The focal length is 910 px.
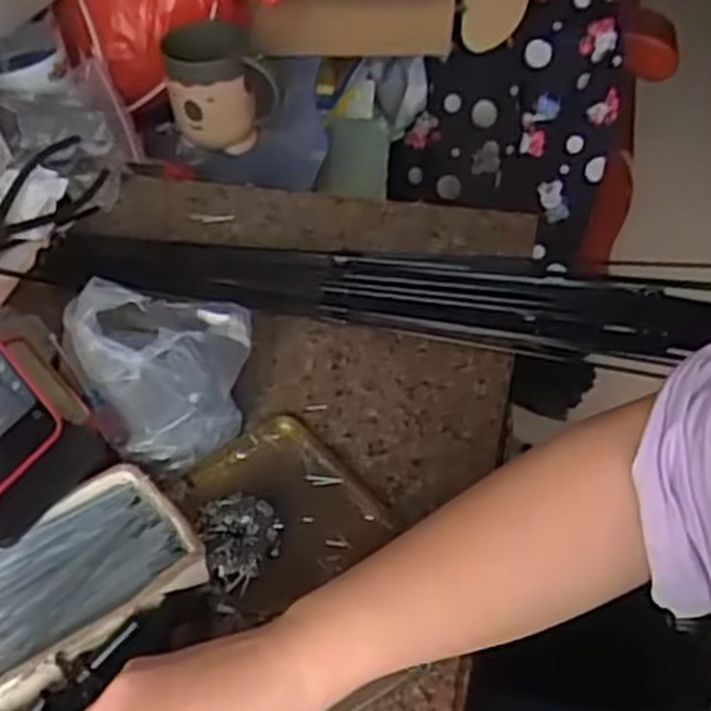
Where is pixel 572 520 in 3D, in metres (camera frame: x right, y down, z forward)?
(0.096, 0.073, 0.399)

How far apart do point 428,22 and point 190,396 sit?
2.156 ft

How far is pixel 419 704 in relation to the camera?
17.61 inches

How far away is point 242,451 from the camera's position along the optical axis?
0.566 meters

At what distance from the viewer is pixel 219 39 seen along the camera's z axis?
905 mm

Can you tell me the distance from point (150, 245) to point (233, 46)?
310 mm

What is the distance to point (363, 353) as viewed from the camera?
24.52 inches

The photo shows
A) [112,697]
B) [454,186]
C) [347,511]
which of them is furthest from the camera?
[454,186]

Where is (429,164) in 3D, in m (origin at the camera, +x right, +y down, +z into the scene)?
(0.111, -0.285, 1.369)

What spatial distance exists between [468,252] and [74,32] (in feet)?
1.420

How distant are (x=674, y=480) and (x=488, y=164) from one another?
1.051 meters

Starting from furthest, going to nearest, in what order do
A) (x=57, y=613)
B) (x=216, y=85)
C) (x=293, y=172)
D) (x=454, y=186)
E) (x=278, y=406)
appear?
(x=454, y=186), (x=293, y=172), (x=216, y=85), (x=278, y=406), (x=57, y=613)

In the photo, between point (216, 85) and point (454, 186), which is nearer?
point (216, 85)

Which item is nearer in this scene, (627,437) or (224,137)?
(627,437)

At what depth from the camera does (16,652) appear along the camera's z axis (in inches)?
17.75

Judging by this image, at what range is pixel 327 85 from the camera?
1180 millimetres

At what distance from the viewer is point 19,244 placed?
0.710 meters

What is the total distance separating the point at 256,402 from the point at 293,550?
4.69 inches

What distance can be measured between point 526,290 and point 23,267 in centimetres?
37.8

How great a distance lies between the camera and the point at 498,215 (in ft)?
2.363

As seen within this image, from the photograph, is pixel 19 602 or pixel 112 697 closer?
pixel 112 697

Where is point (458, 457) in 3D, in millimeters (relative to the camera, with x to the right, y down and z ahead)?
(63, 62, 556)

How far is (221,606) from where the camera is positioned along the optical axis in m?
0.490
